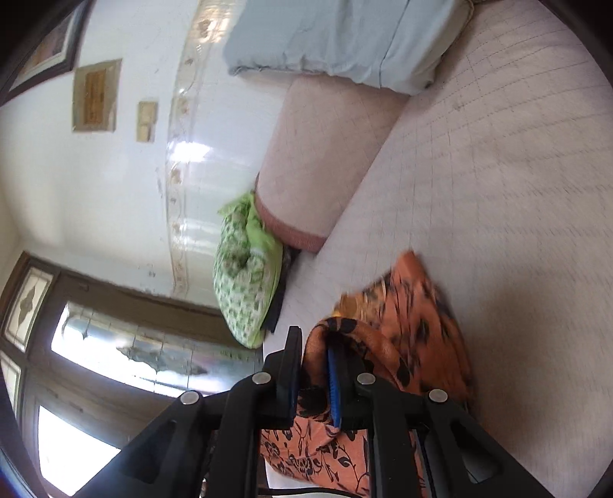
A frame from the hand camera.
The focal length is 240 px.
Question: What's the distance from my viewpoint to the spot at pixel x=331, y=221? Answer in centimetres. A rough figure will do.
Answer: 59 centimetres

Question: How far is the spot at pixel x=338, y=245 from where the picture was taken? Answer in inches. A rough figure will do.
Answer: 19 inches

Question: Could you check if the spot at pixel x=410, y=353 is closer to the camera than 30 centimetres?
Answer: yep

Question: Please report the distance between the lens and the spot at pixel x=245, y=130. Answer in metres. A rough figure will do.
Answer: 0.67 metres

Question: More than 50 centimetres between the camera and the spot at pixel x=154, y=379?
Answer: yep

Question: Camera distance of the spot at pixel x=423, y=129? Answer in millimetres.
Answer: 273 millimetres

